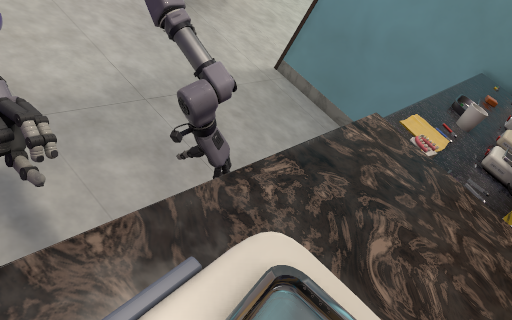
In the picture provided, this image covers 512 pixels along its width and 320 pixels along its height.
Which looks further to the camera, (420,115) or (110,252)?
(420,115)

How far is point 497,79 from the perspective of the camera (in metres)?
2.454

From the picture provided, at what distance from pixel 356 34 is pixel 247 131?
3.632 feet

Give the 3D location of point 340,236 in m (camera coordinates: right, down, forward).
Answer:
(0.089, 0.080, 0.439)

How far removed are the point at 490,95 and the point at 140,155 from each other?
5.696ft

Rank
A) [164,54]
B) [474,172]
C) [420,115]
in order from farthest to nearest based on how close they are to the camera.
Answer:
[164,54] > [420,115] > [474,172]

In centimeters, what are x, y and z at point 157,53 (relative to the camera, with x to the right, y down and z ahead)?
(-61.2, -66.2, 259.8)

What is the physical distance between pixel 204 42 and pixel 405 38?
4.543 ft

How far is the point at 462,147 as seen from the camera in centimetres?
128.2

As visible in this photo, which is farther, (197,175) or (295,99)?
(295,99)

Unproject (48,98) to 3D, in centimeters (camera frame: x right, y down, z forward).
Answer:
(-91.7, -27.2, 184.8)

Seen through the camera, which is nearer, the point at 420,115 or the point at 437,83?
the point at 420,115

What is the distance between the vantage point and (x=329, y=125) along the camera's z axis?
119.40 inches

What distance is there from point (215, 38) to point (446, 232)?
2878mm

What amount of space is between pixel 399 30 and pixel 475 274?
2490mm

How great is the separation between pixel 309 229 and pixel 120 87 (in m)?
1.945

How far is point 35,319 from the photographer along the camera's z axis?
9.56 inches

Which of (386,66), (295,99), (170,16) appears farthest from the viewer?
(295,99)

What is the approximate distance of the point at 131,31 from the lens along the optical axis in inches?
104.06

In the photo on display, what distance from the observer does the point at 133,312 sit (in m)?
0.233

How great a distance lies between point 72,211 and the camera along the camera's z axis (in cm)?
149.0

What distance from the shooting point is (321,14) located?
2.988m

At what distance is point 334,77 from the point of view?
3043 millimetres
